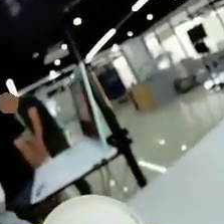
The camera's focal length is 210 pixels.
How far away from the viewer does the board near (90, 108) sit? No need to be exact.
0.6m.
How far away from the viewer does point (209, 3) sit?
(1) 18.0m
(2) 4.6m
(3) 11.4m
(4) 7.2m
2
How far away from the viewer does point (124, 90) sit?
(1) 14.7m
(2) 8.9m
(3) 5.5m
(4) 24.0m
3
How far away from the viewer does point (60, 171) sit?
(1) 1.1m
(2) 0.6m
2
How far away from the viewer does point (221, 141) sit?
(1) 0.3m
(2) 0.6m
2
How far away from the viewer does point (179, 131) sit?
(1) 3.4m
(2) 2.0m
1
Could you estimate how far point (163, 143) is from the camera?
(1) 8.6m
(2) 3.3m
(3) 5.3m
2
How much distance separates the camera from point (175, 25)?
(1) 5.0m
(2) 3.3m
1
